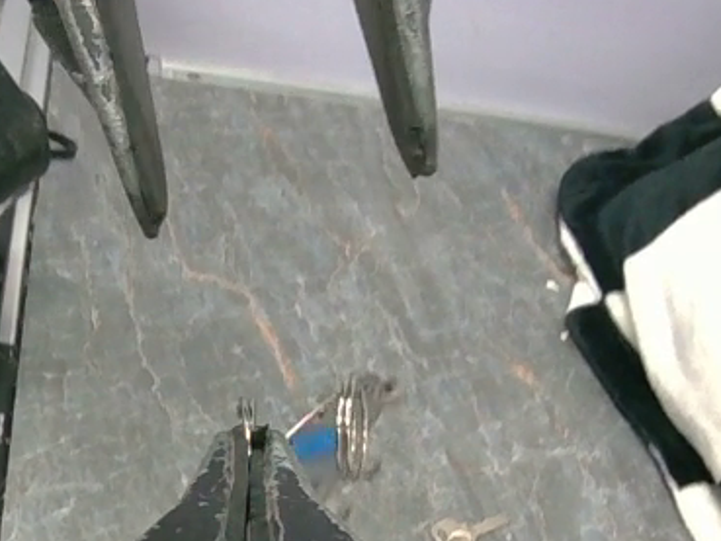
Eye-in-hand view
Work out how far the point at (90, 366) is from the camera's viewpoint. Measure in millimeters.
485 millimeters

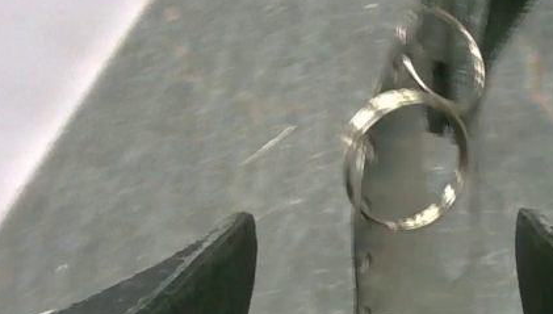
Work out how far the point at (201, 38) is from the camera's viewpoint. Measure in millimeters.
817 millimeters

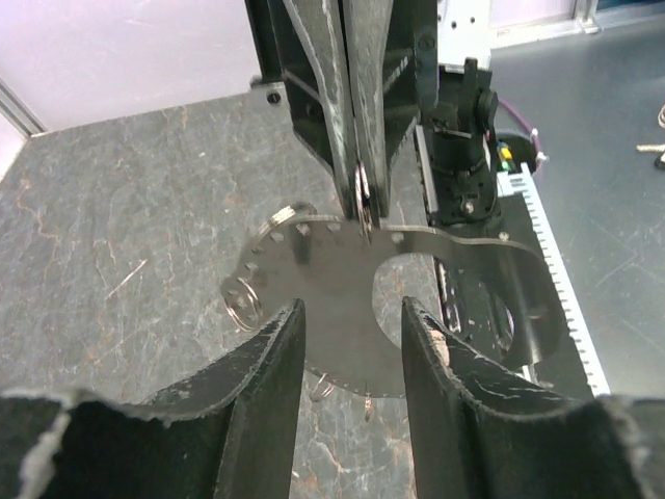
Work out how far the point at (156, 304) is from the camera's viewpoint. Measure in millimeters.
554 millimeters

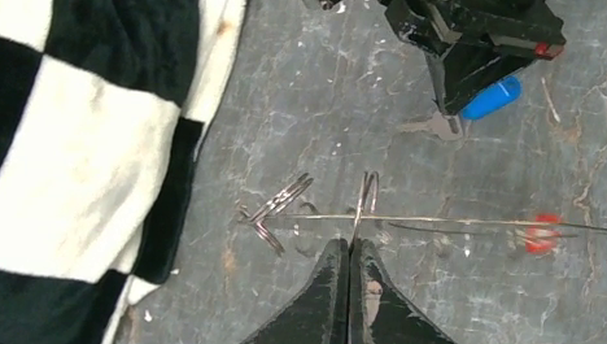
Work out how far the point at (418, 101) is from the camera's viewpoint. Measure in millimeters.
419 millimeters

